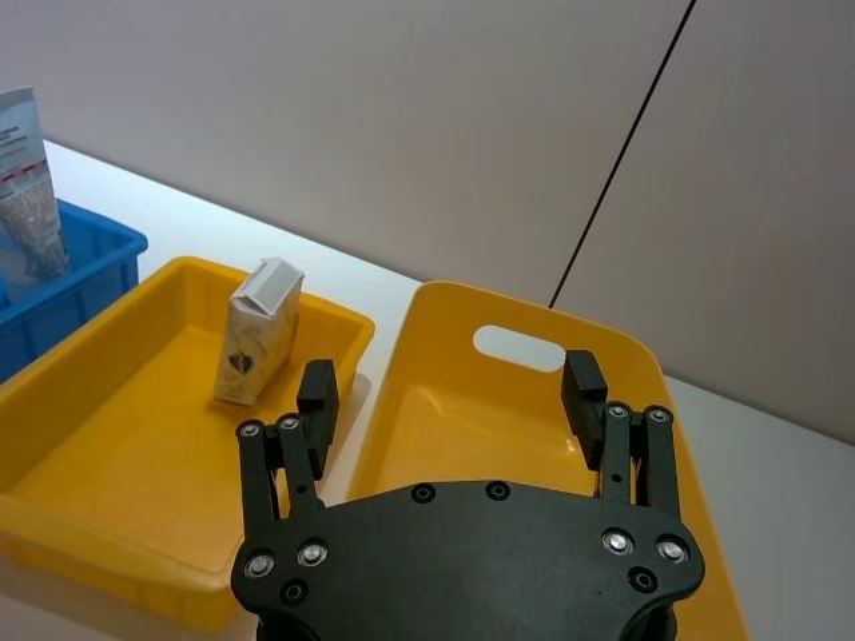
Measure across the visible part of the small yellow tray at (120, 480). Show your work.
Actual size ≈ 24.9 cm
Edge pixels: (100, 589), (221, 266)
Size in the image = √((221 - 100)² + (589 - 266)²) = 345 px
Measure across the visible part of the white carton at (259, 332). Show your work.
Actual size ≈ 11.5 cm
Edge pixels: (247, 403), (272, 258)
Size in the image = √((272 - 247)² + (403 - 258)²) = 147 px
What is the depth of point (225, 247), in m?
0.599
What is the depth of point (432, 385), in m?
0.486
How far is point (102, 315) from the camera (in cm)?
36.9
